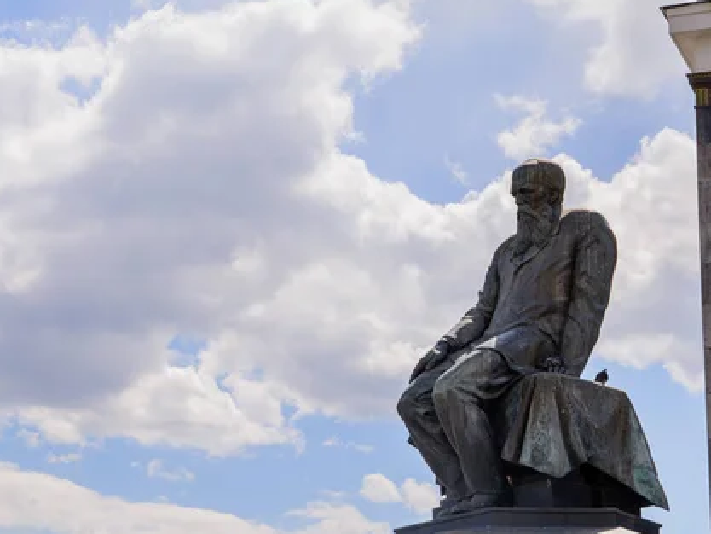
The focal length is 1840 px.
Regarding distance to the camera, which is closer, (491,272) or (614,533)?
(614,533)

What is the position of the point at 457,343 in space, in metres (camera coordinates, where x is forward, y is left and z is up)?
(12.47, -0.69, -0.52)

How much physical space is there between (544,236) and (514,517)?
2.17 meters

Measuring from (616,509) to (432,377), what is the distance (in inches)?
63.4

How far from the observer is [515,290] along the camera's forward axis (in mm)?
12392

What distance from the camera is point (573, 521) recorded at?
11.1 meters

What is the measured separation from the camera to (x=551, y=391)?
11342mm

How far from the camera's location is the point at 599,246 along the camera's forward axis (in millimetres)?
12290

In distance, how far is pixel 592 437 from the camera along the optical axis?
11315mm

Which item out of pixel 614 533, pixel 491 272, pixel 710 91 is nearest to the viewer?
pixel 614 533

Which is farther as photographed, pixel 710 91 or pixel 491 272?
pixel 710 91

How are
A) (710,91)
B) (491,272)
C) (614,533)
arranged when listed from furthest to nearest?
1. (710,91)
2. (491,272)
3. (614,533)

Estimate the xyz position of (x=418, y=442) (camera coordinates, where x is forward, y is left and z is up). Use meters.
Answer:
(12.06, -0.41, -1.15)

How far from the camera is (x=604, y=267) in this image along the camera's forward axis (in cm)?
1224

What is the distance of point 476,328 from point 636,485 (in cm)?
179

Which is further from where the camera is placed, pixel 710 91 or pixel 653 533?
pixel 710 91

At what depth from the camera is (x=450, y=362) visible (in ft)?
40.4

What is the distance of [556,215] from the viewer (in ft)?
40.9

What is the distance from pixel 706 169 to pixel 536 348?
21.5m

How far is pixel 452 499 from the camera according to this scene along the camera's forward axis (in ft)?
38.6

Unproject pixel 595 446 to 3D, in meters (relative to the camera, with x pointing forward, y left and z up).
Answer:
(11.31, -1.48, -1.10)

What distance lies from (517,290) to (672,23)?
21.8 meters

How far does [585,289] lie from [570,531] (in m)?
1.92
